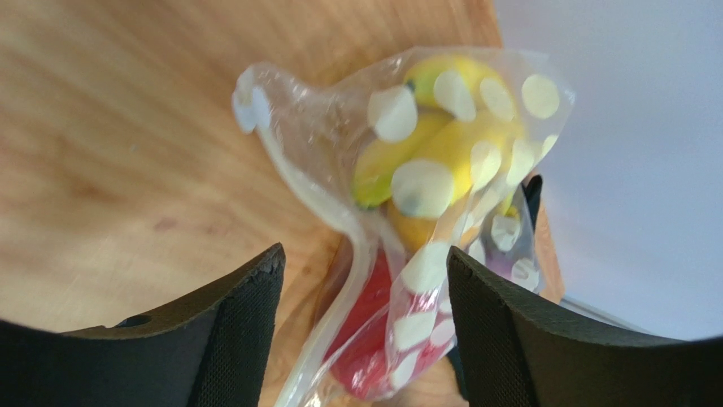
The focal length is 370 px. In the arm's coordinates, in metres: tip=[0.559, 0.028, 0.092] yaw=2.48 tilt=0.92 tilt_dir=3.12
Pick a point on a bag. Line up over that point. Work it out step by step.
Bag: pixel (405, 148)
Going straight down, the gripper lands at: (263, 205)
Gap right in the picture ≈ 0.054 m
Gap up in the picture ≈ 0.031 m
Picture right, in the arm's axes = (cos(yaw), sin(yaw)) = (cos(2.48), sin(2.48)) = (-0.789, 0.614)
Picture up, in the arm's axes = (-sin(yaw), cos(yaw)) = (-0.614, -0.789)
Move = gap right × picture right + gap up × picture up = 0.054 × (-0.789, 0.614) + 0.031 × (-0.614, -0.789) = (-0.062, 0.009) m
New position = tip + move = (0.559, 0.028) + (-0.062, 0.009) = (0.497, 0.037) m
Distance to move = √((-0.062)² + 0.009²) = 0.063 m
Lined up before the move (within 0.02 m)? 0.063 ≥ 0.02, so no
